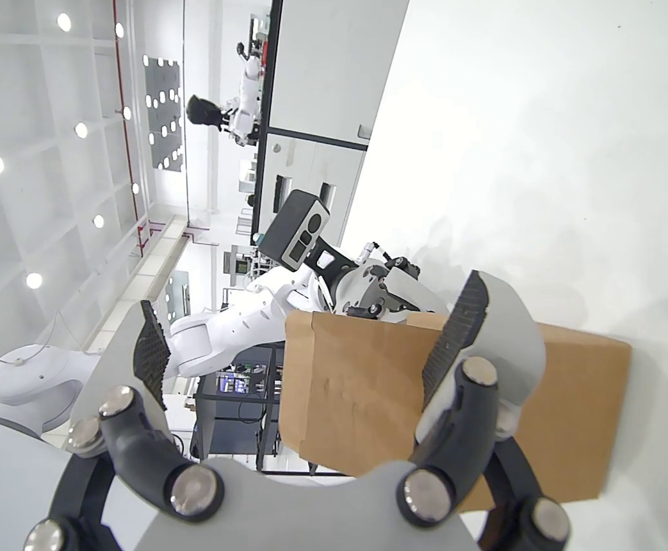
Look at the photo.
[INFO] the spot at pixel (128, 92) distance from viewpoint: 518.5 centimetres
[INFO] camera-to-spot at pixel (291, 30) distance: 66.9 centimetres
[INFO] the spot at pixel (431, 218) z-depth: 35.3 centimetres
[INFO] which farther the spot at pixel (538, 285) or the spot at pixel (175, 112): the spot at pixel (175, 112)
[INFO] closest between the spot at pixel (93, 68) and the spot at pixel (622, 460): the spot at pixel (622, 460)
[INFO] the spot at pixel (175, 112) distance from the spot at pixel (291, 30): 614.2 centimetres
